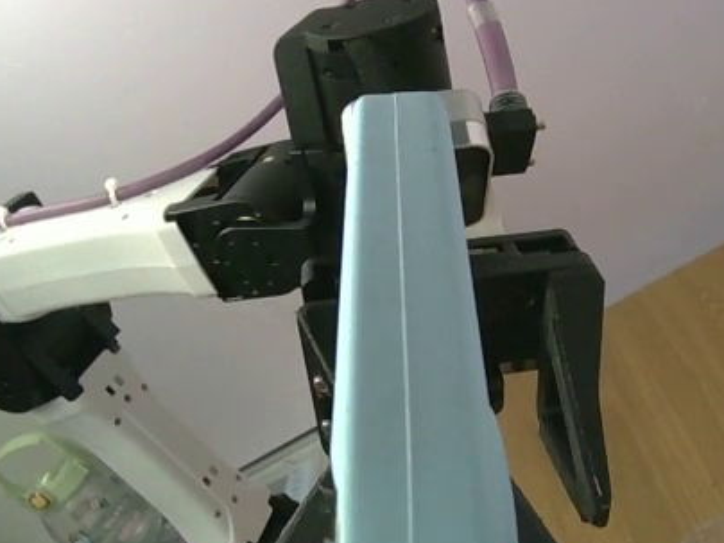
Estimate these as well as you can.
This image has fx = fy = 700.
Okay, the spot at pixel (721, 420) versus the spot at pixel (79, 205): which one's closer to the camera?
Options: the spot at pixel (721, 420) | the spot at pixel (79, 205)
the spot at pixel (79, 205)
what depth is the spot at pixel (11, 463) at
Options: 914 mm | 175 mm | 527 mm | 304 mm
914 mm
What's the depth to the spot at pixel (373, 219)?
Options: 141 mm | 297 mm | 97 mm | 205 mm
97 mm
